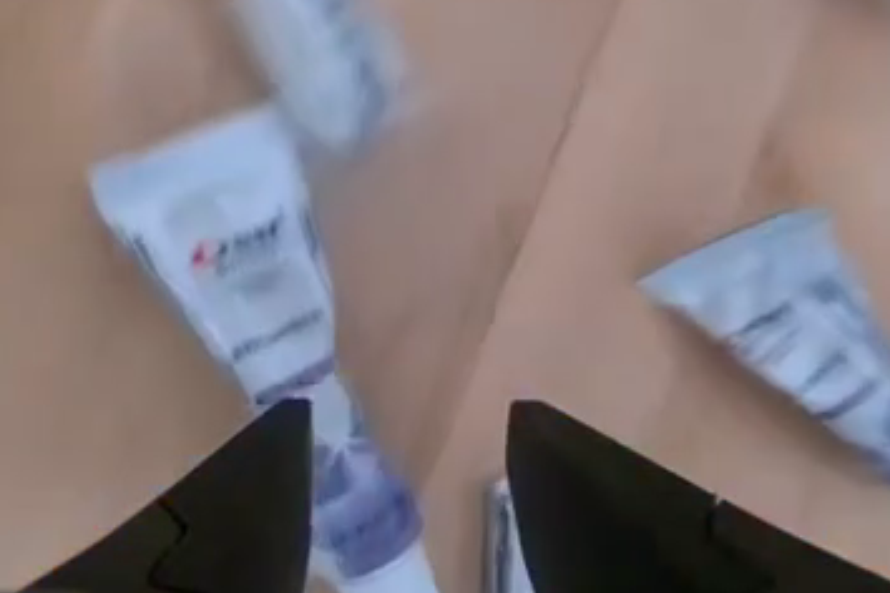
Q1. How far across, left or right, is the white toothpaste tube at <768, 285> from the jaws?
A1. Right 76 mm

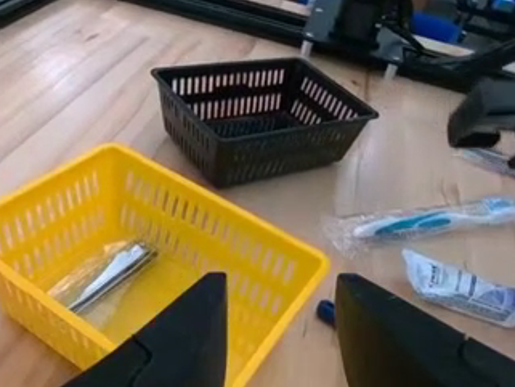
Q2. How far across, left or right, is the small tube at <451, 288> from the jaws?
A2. Right 129 mm

